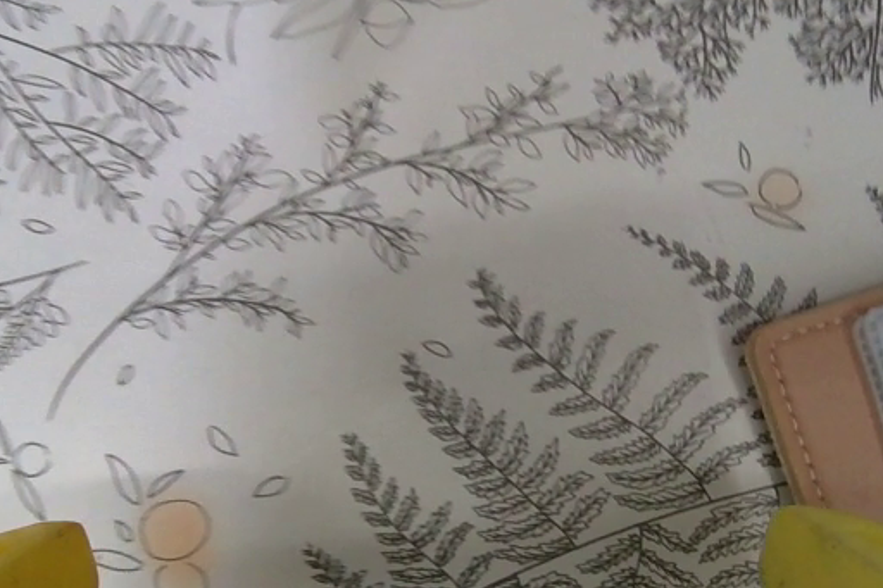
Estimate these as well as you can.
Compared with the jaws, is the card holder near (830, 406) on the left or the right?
right
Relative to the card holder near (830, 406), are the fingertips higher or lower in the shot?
lower
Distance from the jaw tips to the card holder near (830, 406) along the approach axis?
23 millimeters
